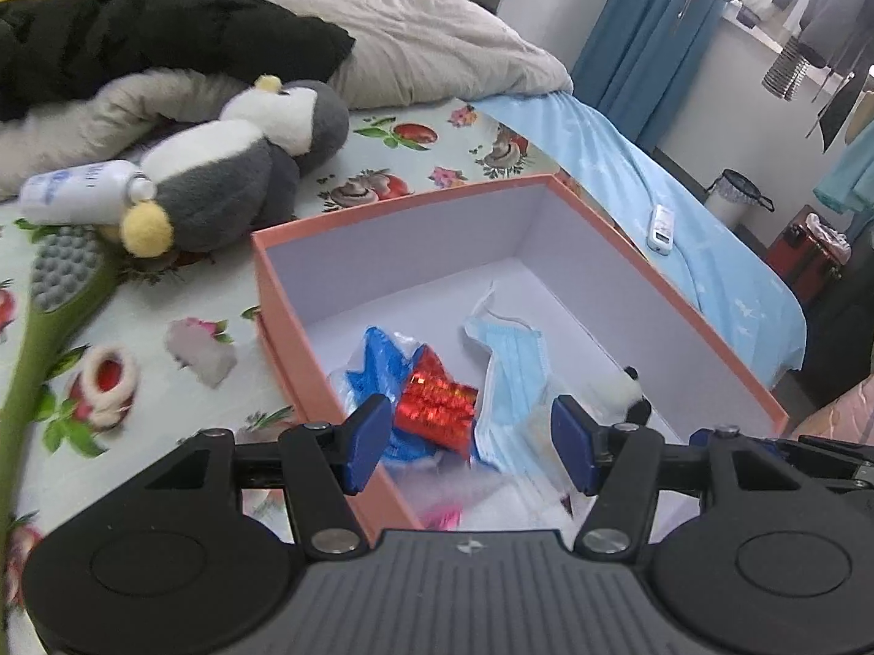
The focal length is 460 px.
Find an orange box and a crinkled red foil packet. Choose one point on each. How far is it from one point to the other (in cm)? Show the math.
Orange box: pixel (410, 265), depth ≈ 43.4 cm
Crinkled red foil packet: pixel (434, 409), depth ≈ 32.5 cm
Difference across the image ≈ 11.6 cm
Depth difference = 43.4 − 32.5 = 10.9 cm
Straight-line distance = √(difference across the image² + depth difference²) = √(11.6² + 10.9²) = 15.9 cm
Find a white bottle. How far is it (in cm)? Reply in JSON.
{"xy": [100, 191], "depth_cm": 29.3}
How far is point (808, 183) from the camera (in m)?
1.722
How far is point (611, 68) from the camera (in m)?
2.202
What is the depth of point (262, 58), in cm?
47.5
